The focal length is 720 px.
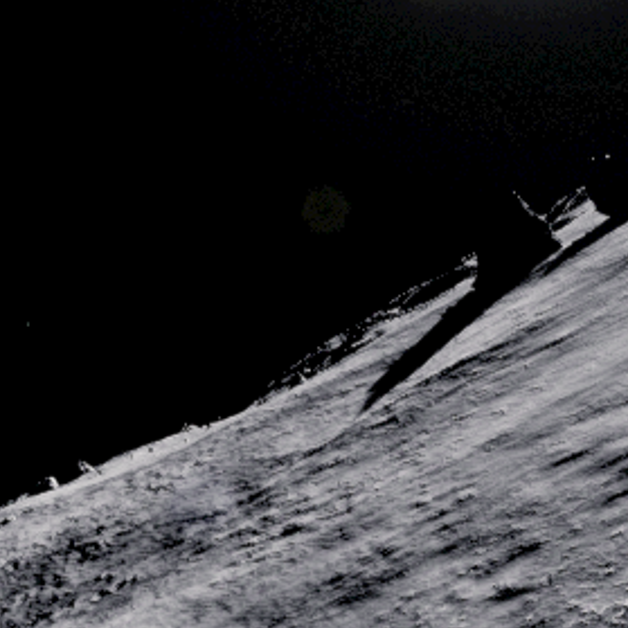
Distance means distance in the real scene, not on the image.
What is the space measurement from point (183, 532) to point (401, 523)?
18505 mm

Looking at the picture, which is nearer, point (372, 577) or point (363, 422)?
point (372, 577)

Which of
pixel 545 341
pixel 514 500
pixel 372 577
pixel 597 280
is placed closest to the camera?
pixel 514 500

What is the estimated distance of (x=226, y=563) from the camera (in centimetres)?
2061

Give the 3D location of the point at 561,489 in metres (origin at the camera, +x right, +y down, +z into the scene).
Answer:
(3.64, 2.66, 10.86)

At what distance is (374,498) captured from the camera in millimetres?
17989

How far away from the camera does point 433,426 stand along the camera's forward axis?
2210 centimetres

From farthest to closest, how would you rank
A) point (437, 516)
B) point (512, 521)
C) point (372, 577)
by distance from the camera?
point (437, 516), point (372, 577), point (512, 521)

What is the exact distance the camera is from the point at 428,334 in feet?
168

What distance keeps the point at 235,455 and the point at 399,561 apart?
30.6 m

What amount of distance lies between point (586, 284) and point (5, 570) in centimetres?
3642

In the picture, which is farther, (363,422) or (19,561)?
(19,561)

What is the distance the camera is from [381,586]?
38.4 ft

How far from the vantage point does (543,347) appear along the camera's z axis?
23521mm

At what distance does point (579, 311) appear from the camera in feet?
85.5

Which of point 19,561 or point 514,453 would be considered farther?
point 19,561

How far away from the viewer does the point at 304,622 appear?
12343mm

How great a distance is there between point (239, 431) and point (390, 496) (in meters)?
34.4

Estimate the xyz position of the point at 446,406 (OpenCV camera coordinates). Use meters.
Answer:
(4.25, 3.11, 23.68)

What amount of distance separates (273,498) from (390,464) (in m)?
7.12

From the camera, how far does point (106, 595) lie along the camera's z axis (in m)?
27.0

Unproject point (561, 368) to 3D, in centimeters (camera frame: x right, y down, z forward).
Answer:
(648, 152, 1945)

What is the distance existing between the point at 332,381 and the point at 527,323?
24.2 meters
